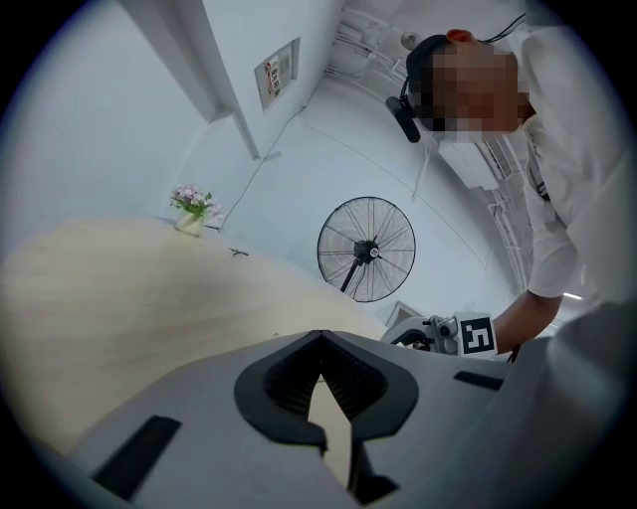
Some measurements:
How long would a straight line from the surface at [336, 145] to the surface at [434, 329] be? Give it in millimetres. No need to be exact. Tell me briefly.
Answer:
The Euclidean distance from the surface at [336, 145] to the surface at [434, 329] measures 2000mm.
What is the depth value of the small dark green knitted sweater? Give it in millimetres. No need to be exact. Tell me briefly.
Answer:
The camera can't see the small dark green knitted sweater from here.
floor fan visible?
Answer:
Yes.
